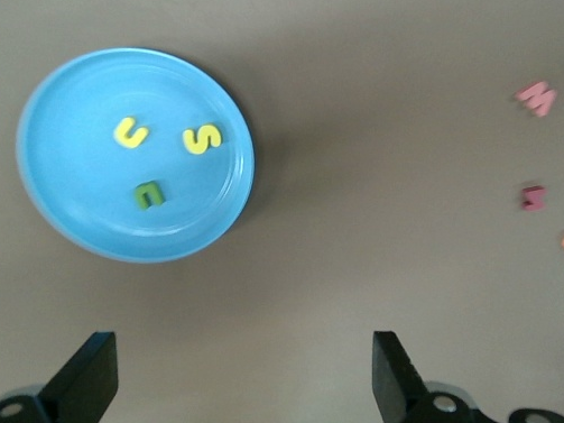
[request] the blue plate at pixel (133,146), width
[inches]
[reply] About 7.8 inches, judging by the image.
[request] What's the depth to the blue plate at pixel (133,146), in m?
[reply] Roughly 0.382 metres from the viewpoint.
